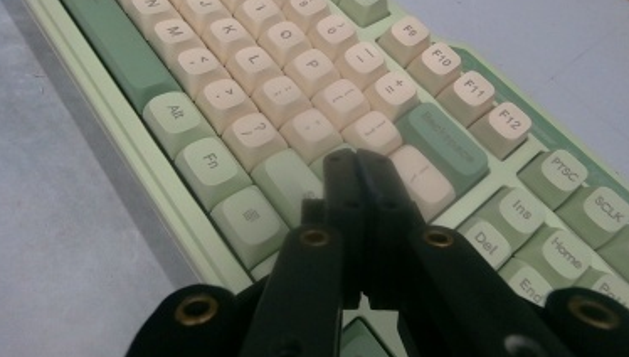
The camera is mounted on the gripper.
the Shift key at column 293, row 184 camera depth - 12.1 centimeters
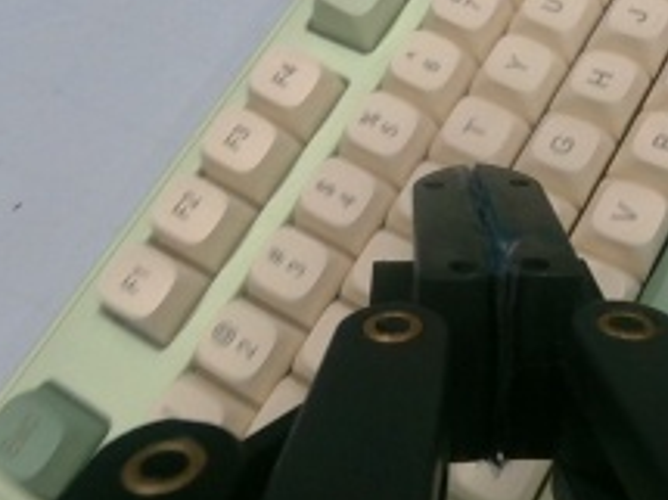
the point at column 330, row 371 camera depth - 7.1 centimeters
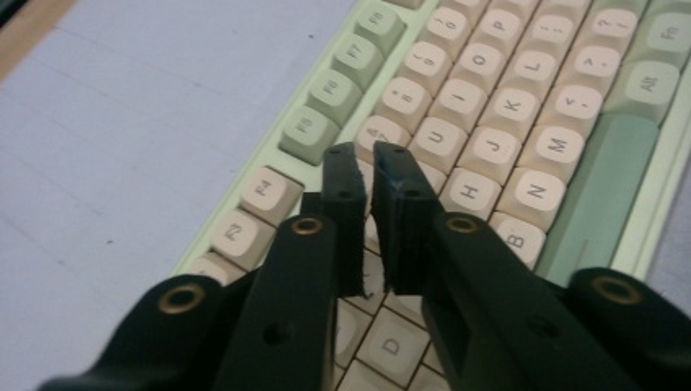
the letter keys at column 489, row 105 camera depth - 13.2 centimeters
